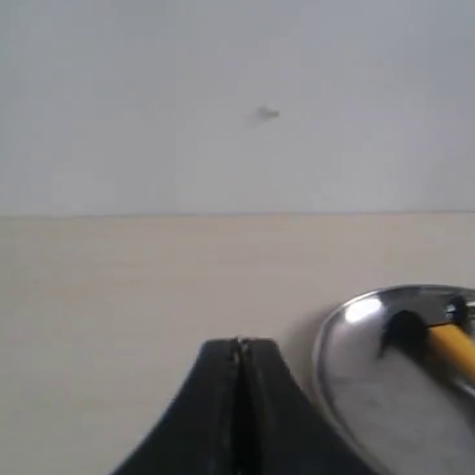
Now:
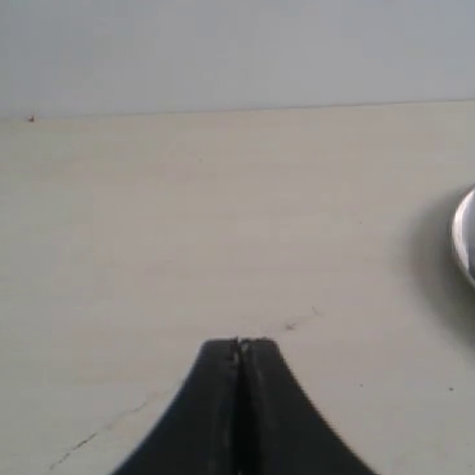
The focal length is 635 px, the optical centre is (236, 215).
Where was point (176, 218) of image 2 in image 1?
[40, 344]
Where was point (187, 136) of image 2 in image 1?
[57, 247]
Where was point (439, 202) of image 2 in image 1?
[302, 323]
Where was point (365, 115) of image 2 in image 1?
[236, 227]
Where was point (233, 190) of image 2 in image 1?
[103, 311]
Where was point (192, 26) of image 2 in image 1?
[66, 137]
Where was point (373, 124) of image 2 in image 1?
[243, 238]
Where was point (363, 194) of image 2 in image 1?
[232, 316]
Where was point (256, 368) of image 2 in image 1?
on the gripper
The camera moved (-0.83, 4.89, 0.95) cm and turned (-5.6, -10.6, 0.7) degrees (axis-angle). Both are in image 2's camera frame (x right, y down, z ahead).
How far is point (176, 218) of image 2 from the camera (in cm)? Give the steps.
Same point in image 1: (40, 344)
Lens distortion: small
With the camera's turn undone = (40, 344) rotated by (5.6, 10.6, -0.7) degrees = (166, 278)
Disparity in y = 278 - 218 = 60 px
Pixels from centre = 278 - 215 = 63 px
Depth = (focal length · move down - pixels from centre · move ahead) / disparity = (635 · 4.89 - 63 · 0.95) / 60 = (3105.15 - 59.85) / 60 = 3045.3 / 60 = 50.8 cm
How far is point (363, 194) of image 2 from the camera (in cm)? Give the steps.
Same point in image 1: (232, 316)
Lens distortion: small
With the camera's turn undone = (232, 316) rotated by (5.6, 10.6, -0.7) degrees = (351, 253)
Disparity in y = 253 - 194 = 59 px
Pixels from centre = 253 - 215 = 38 px
Depth = (focal length · move down - pixels from centre · move ahead) / disparity = (635 · 4.89 - 38 · 0.95) / 59 = (3105.15 - 36.1) / 59 = 3069.05 / 59 = 52.0 cm
